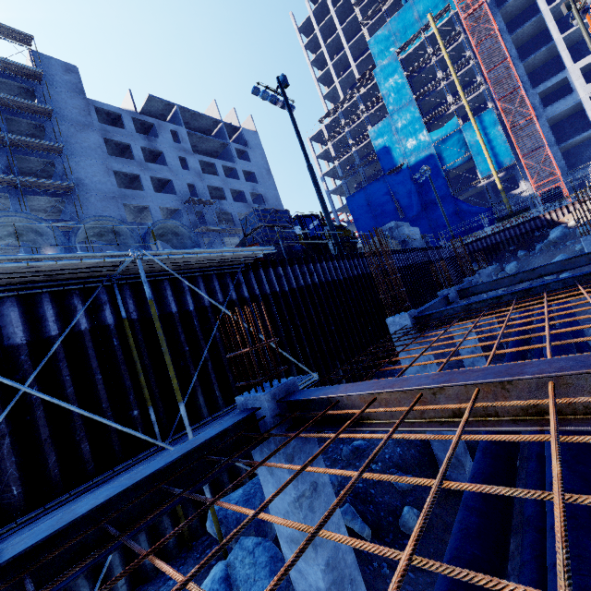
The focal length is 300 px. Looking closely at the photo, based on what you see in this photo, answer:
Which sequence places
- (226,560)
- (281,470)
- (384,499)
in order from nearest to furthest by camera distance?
(281,470) → (226,560) → (384,499)

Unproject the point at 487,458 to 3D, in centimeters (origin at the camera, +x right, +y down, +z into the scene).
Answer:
(354, 301, 545)

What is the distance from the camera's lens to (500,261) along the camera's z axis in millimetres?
35062

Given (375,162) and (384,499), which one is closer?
(384,499)

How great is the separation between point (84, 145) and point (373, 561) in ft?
134

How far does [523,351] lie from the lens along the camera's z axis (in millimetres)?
10609

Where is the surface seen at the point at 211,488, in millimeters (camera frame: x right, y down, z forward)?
(-2029, 4675, 7176)

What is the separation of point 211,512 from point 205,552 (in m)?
1.49

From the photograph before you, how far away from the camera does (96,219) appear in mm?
7590

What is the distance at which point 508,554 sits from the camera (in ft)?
13.2

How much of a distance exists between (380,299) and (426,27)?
49796mm

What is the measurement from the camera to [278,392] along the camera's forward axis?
3713 millimetres

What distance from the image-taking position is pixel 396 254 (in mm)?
20312

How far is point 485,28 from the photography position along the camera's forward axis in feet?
130

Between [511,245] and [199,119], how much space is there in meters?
47.6

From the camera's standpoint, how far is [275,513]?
147 inches

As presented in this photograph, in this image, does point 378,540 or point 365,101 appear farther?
point 365,101

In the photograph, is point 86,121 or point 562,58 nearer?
point 86,121

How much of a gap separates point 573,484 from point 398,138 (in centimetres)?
5327

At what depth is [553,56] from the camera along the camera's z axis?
38.9 metres

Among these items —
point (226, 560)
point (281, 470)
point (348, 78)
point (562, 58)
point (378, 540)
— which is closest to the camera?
point (281, 470)

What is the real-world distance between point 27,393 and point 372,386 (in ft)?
20.2

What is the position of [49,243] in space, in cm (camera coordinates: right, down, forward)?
(-601, -127, 721)
